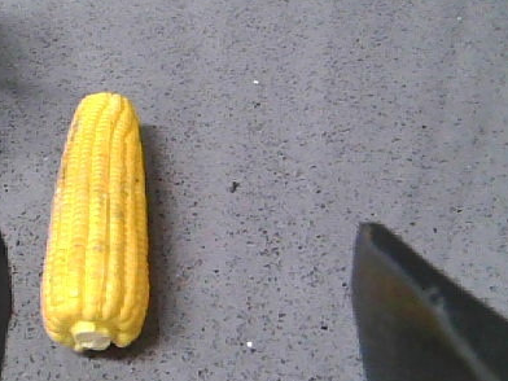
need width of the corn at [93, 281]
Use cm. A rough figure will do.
5 cm
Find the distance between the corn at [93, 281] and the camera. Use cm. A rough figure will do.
28 cm
